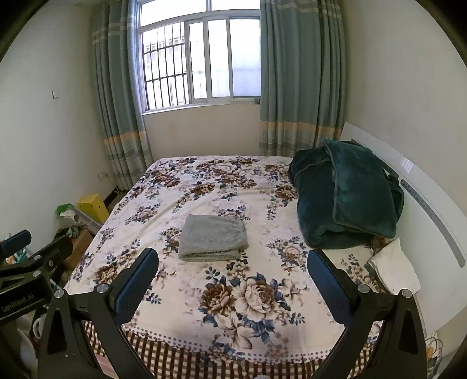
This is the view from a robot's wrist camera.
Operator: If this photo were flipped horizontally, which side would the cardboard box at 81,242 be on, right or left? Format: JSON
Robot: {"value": "right"}
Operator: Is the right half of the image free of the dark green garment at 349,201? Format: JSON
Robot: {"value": "no"}
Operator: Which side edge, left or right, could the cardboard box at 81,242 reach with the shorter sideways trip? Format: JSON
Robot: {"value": "left"}
